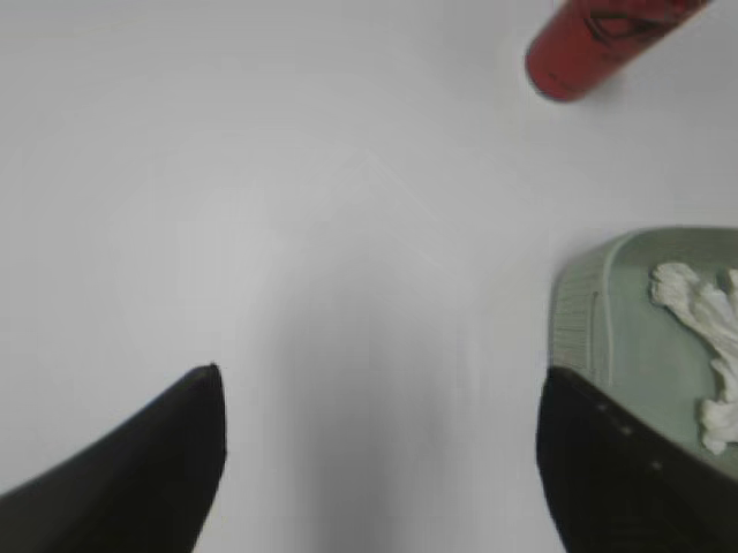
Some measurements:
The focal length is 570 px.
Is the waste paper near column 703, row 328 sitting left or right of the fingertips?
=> Looks like right.
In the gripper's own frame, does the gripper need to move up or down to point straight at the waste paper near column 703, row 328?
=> It's down.
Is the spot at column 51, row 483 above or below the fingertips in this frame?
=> The spot at column 51, row 483 appears below the fingertips in the frame.
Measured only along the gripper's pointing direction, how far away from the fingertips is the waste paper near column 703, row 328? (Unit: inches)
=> Around 11.1 in to go.
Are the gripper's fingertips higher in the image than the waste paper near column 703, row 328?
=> No.
